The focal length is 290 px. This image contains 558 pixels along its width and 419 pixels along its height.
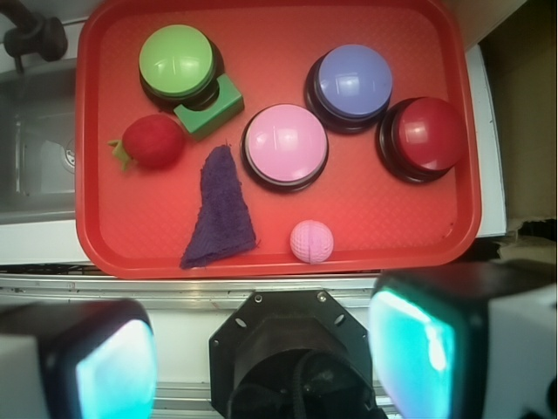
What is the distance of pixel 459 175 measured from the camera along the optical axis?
28.7 cm

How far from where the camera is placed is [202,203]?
0.927 feet

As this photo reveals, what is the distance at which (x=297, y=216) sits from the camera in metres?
0.286

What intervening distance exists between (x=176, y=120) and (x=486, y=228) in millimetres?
348

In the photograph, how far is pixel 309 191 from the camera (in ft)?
0.943

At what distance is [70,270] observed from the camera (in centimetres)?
28.6

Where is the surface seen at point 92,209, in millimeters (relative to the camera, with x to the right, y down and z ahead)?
(-174, -4, 284)

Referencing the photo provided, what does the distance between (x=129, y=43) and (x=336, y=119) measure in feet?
0.766

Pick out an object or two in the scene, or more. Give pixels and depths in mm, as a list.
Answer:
- red tray [391, 218]: 288 mm
- pink button [285, 144]: 257 mm
- small light-pink dimpled ball [310, 240]: 259 mm

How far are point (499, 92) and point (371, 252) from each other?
0.242 meters

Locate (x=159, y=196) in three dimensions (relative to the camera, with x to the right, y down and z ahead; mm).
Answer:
(-106, -17, 290)

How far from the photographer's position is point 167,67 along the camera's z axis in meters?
0.254

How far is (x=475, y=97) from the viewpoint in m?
0.307

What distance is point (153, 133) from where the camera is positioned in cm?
25.3

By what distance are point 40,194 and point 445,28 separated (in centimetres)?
47.6
